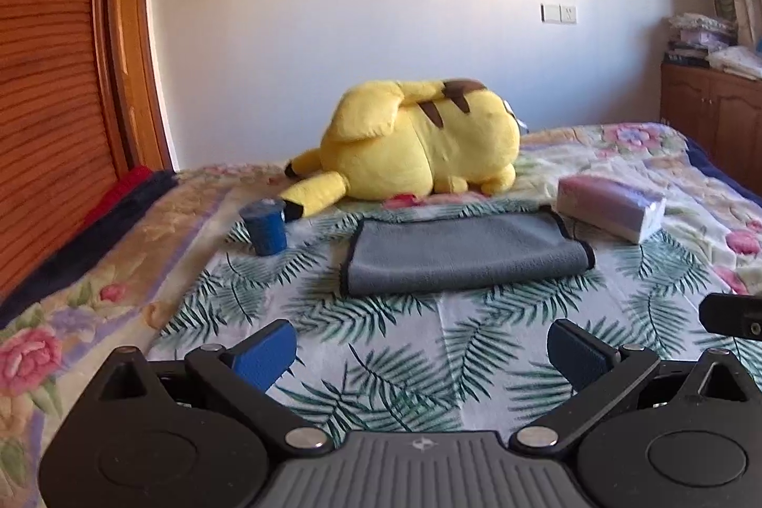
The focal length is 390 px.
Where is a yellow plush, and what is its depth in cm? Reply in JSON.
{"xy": [393, 139], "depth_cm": 68.8}
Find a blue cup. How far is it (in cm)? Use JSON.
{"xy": [261, 215], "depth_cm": 49.9}
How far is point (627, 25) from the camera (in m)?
1.52
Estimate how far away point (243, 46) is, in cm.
148.8
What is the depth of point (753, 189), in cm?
112.2
